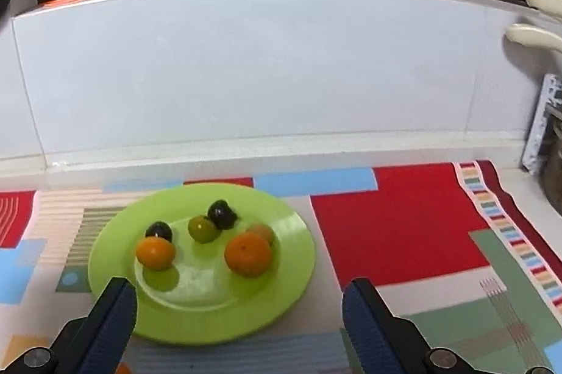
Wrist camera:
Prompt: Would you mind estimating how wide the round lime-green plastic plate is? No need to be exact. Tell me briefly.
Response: About 216 mm across.

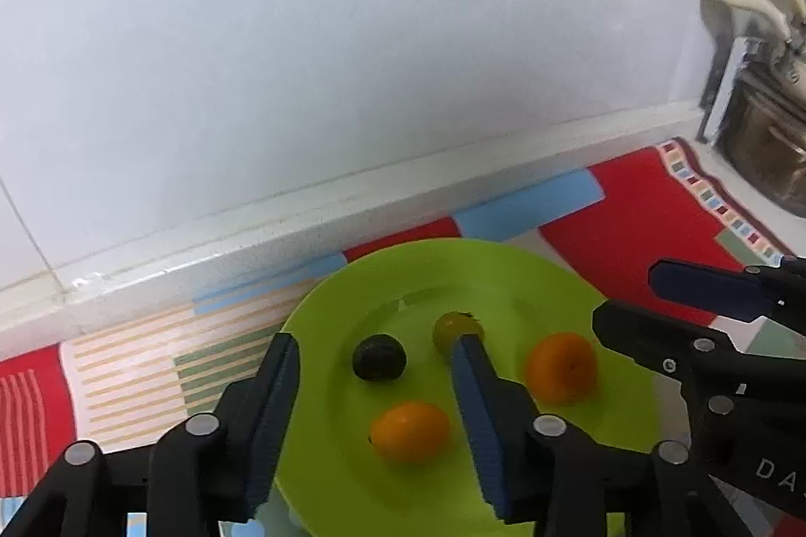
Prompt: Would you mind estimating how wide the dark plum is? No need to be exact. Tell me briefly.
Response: About 29 mm across.

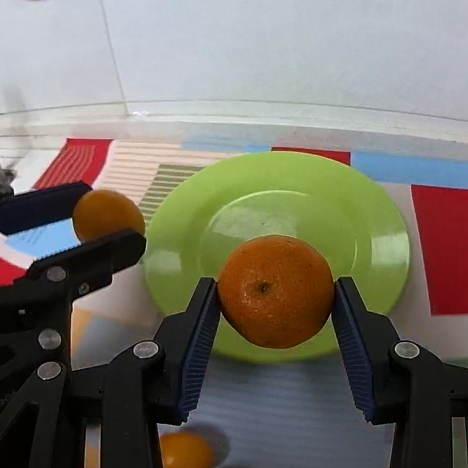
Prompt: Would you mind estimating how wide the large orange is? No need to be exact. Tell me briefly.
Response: About 38 mm across.

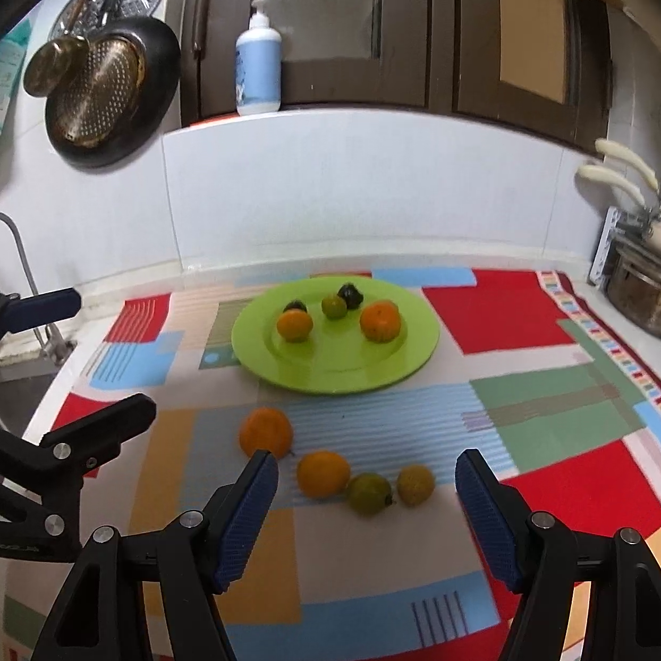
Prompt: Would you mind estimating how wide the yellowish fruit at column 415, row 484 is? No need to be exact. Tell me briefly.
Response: About 26 mm across.

